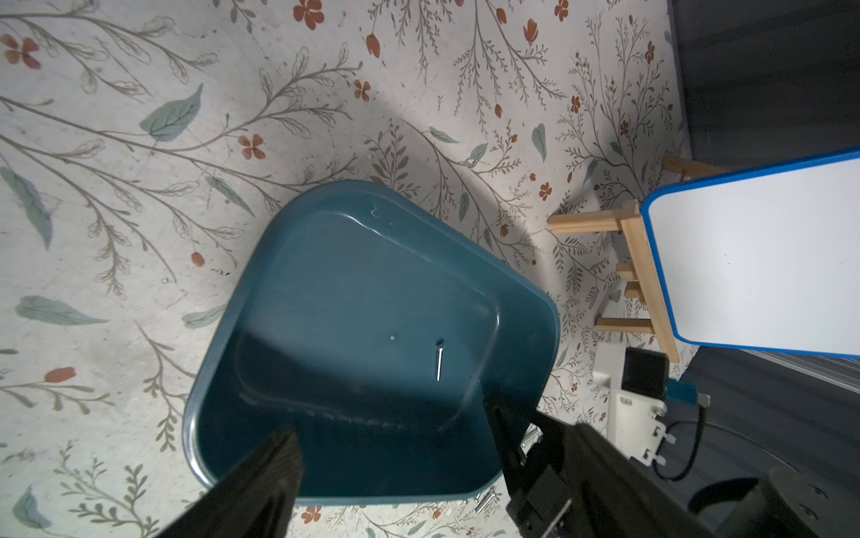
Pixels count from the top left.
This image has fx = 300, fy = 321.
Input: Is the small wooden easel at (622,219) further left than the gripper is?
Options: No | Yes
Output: No
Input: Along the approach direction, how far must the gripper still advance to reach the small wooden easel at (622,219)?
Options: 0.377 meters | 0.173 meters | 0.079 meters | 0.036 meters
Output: 0.173 meters
